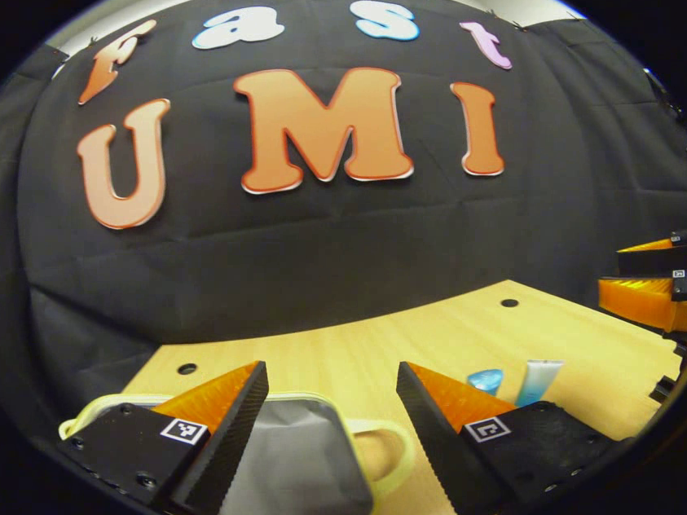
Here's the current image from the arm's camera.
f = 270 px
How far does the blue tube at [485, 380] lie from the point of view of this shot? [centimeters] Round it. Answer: ~29 centimetres.
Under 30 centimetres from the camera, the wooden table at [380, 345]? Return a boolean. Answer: False
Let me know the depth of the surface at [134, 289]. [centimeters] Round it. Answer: ~53 centimetres.
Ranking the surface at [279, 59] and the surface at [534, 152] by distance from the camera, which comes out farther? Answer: The surface at [534, 152].
